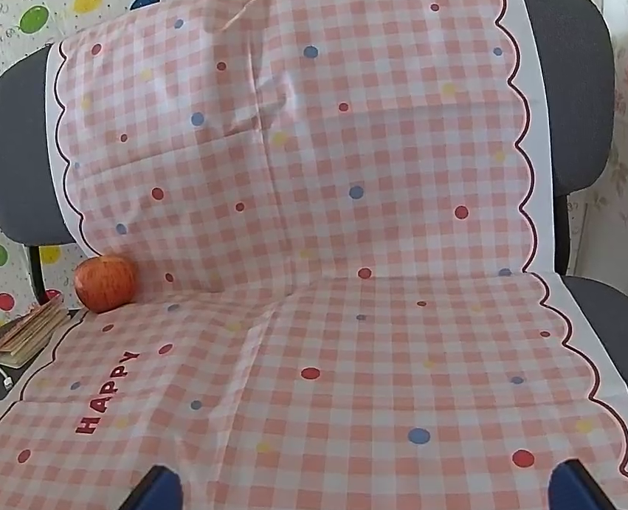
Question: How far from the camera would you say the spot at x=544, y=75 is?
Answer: 42.1 cm.

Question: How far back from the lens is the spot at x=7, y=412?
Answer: 36.0 cm.

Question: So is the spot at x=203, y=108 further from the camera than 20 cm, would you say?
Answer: Yes.

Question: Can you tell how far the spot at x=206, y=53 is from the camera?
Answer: 43.9 cm.

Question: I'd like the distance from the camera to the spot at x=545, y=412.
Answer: 28.2 cm.

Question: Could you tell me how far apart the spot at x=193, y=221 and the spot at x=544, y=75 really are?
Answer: 41.7 cm.

